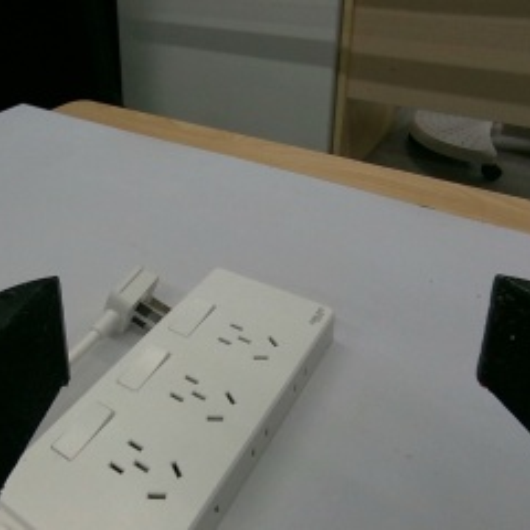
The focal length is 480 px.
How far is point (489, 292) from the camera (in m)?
0.333
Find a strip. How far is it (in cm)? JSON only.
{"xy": [191, 407], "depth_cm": 23.1}
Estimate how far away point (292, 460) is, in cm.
23.5
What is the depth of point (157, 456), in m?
0.212
